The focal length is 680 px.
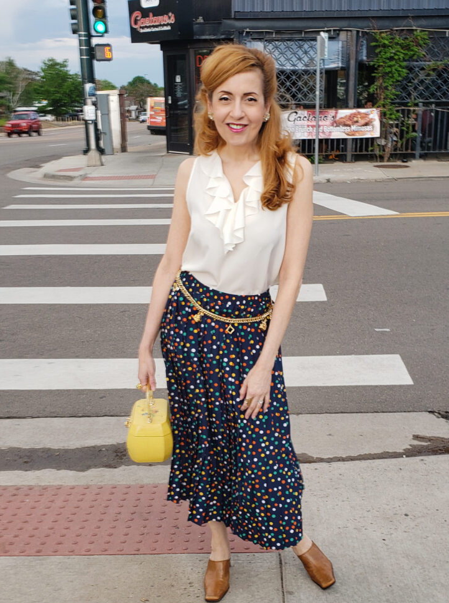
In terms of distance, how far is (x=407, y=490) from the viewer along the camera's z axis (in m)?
3.18

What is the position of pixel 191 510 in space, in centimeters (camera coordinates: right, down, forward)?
(-13, 79, 257)

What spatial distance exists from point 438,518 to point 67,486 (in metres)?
1.75

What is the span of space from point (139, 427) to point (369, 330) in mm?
3226

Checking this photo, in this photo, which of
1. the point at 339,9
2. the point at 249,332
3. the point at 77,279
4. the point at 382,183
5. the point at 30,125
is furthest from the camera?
the point at 30,125

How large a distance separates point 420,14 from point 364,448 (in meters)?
14.8

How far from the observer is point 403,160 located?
16.2m

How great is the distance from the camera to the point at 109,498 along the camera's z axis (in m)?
3.20

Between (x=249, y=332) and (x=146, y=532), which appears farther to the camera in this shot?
(x=146, y=532)

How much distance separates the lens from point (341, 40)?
1562 cm

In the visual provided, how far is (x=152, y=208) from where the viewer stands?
35.8 ft

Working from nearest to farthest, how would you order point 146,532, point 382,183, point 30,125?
point 146,532 → point 382,183 → point 30,125

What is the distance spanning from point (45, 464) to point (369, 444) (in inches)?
68.5

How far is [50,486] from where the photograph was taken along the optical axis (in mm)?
3348

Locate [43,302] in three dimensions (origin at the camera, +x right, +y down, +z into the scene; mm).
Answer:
(-1649, 6, 6187)

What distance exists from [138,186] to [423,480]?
38.3 ft

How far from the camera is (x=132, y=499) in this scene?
3.19 metres

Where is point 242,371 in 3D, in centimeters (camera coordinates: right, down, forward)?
(6, 25, 237)

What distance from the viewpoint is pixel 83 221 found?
985 cm

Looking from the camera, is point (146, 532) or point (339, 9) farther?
point (339, 9)

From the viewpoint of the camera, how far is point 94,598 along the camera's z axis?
8.28 feet

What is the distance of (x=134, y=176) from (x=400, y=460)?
41.9ft
